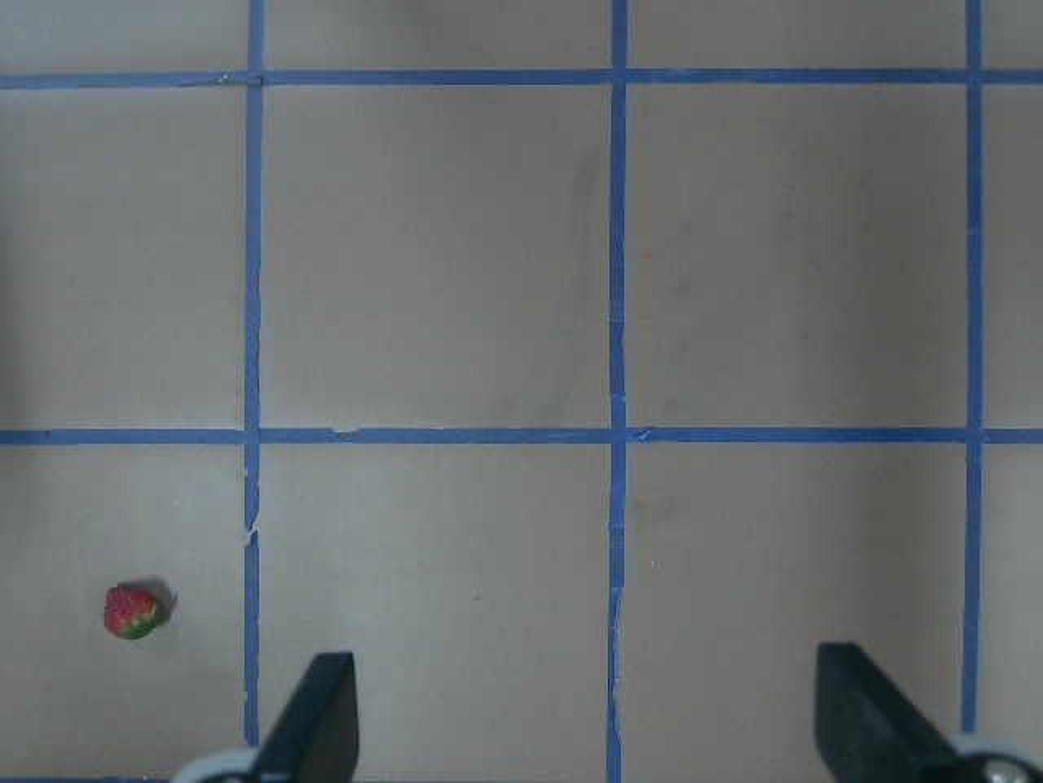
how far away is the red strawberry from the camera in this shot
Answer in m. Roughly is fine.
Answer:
0.49m
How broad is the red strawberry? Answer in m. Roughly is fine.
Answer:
0.03m
